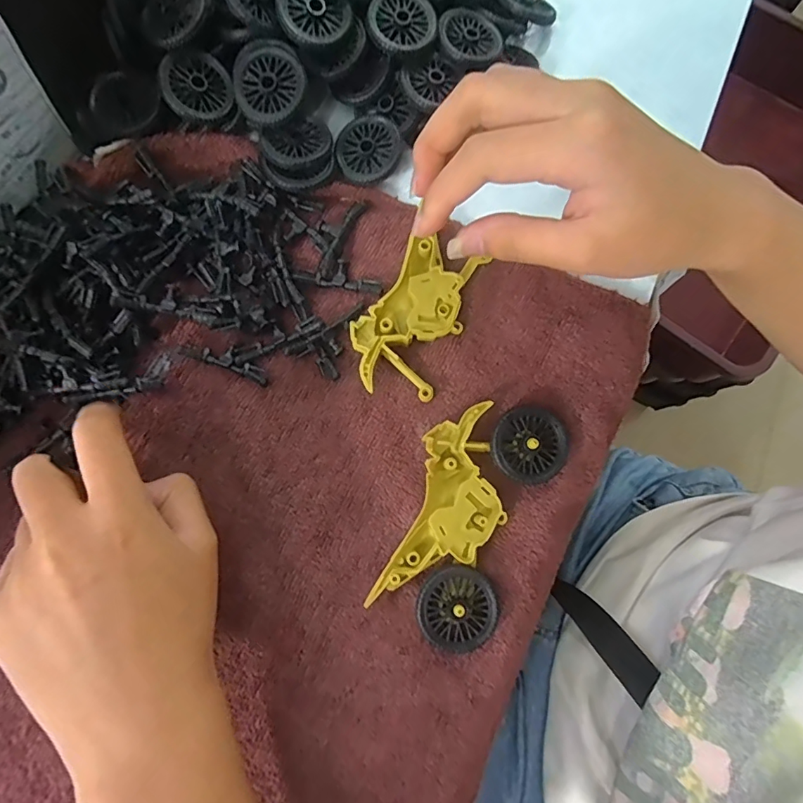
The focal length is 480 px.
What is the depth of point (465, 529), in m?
0.225
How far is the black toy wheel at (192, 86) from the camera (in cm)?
25.4
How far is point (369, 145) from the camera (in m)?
0.259
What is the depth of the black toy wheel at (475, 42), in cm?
26.4
